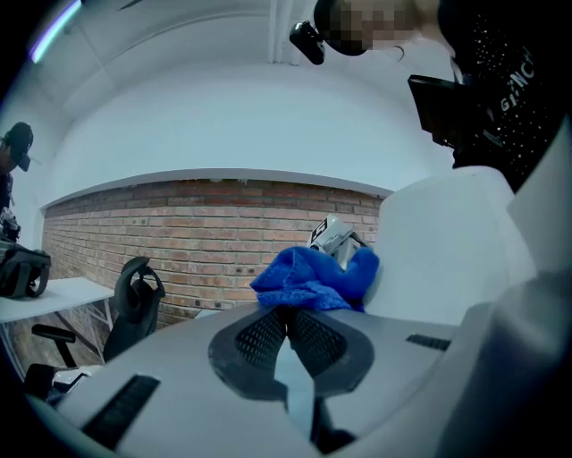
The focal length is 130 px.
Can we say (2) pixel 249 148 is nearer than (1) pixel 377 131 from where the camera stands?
Yes

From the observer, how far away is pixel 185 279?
1.914 feet

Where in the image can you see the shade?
(446, 250)

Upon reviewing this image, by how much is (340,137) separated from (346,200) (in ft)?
1.310

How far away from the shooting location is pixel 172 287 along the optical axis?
1.845 ft

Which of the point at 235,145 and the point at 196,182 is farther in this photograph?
the point at 196,182

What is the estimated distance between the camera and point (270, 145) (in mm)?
607

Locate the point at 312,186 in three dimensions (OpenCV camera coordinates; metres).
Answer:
(0.160, -0.262, 0.763)

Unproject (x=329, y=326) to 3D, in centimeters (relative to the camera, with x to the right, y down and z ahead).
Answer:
(2.5, 5.4, 6.5)

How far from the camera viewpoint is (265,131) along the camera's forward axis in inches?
24.23

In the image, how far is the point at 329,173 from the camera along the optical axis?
635mm

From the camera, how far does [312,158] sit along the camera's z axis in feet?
2.075

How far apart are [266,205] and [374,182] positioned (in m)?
0.640

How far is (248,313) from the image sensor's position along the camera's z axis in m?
0.080

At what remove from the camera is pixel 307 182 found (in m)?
0.687

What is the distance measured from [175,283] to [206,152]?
0.688 metres

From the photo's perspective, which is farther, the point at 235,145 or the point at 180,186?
the point at 180,186

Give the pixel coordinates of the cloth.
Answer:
[313, 272]

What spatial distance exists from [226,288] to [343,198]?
2.754 feet
